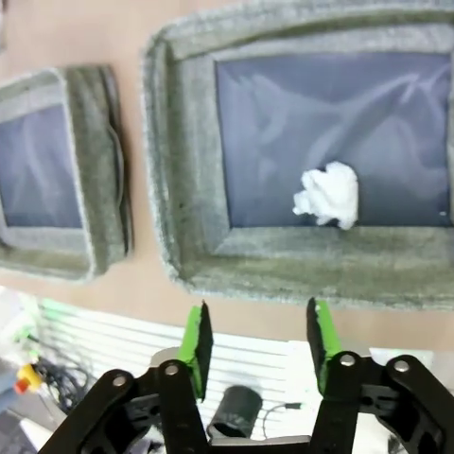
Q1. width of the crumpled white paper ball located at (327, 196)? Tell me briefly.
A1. Roughly 5.0 cm.

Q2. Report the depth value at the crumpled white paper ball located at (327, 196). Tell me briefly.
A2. I'd estimate 28.0 cm.

